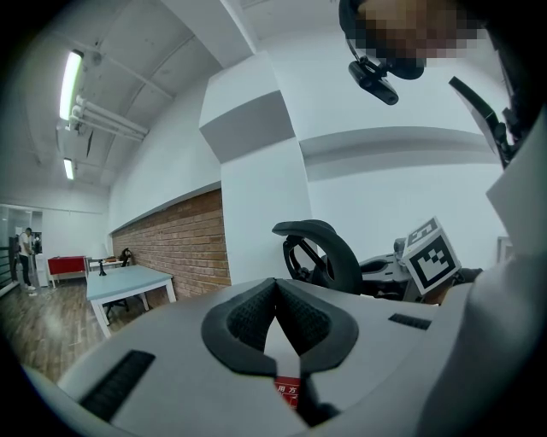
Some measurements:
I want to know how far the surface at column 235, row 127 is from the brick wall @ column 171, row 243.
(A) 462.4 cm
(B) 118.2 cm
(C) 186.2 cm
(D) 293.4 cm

B

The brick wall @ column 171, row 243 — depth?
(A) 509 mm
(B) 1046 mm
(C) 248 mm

B

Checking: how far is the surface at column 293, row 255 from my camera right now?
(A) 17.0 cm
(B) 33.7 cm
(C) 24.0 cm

B

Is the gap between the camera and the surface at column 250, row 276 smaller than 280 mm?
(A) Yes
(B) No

B

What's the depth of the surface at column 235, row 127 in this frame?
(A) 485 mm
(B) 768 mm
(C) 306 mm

A

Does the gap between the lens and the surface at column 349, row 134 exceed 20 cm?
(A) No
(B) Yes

B

